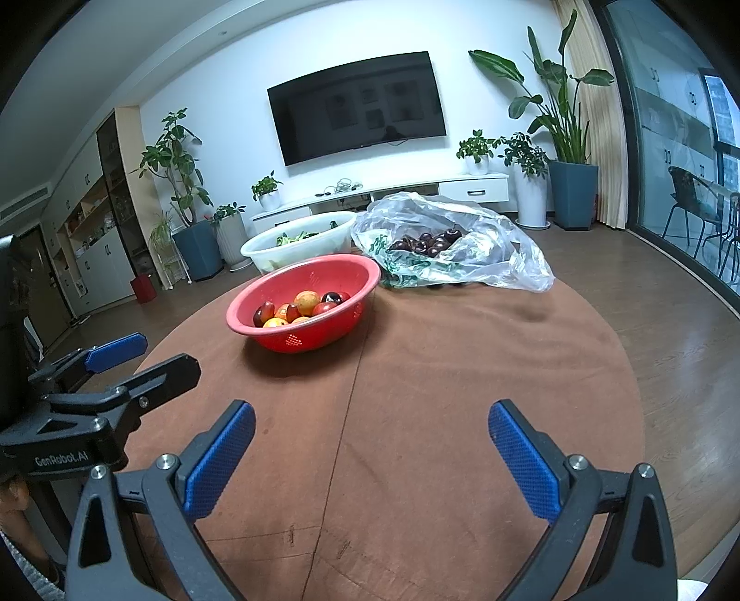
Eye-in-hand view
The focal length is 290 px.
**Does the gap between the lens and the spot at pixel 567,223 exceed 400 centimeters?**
No

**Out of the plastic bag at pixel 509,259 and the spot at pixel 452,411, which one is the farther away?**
The plastic bag at pixel 509,259

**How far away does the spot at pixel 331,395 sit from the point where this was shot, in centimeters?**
24.2 centimeters

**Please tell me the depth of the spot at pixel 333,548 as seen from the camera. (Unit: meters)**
0.127 meters

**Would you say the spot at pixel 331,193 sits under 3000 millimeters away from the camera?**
Yes

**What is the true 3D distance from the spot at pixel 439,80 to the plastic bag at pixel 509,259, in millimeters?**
2234 millimeters

